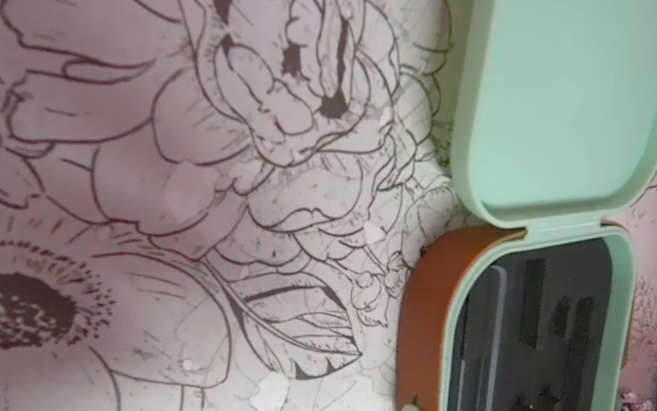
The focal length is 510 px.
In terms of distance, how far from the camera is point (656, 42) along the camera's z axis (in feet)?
0.582

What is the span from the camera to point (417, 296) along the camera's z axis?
0.512 ft

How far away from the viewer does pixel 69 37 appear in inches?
4.15

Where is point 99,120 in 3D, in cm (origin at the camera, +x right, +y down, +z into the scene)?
(-4.7, -1.6, 10.9)

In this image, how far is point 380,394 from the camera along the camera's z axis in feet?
0.523

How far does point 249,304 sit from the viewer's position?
13.1 cm

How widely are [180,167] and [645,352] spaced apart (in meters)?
0.255

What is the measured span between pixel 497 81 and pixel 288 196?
6.3 centimetres

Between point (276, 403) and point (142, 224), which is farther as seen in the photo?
point (276, 403)

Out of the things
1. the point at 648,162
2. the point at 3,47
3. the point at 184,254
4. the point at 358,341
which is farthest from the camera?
the point at 648,162

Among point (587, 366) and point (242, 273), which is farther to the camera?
point (587, 366)

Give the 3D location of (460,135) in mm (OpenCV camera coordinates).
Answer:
(35, -17, 138)

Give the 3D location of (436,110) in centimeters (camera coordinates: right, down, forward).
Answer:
(3.3, -2.6, 15.8)

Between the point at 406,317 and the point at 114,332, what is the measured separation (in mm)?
85

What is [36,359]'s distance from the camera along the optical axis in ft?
0.349

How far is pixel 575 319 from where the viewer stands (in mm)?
192

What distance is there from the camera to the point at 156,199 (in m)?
0.117

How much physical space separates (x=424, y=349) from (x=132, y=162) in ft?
0.310

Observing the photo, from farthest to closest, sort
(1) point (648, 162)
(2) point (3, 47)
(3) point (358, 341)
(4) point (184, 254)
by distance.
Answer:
(1) point (648, 162) > (3) point (358, 341) > (4) point (184, 254) > (2) point (3, 47)

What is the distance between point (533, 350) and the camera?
0.180m

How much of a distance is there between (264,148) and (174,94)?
0.079ft

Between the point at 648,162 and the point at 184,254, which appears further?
the point at 648,162

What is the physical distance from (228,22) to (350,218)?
0.056m
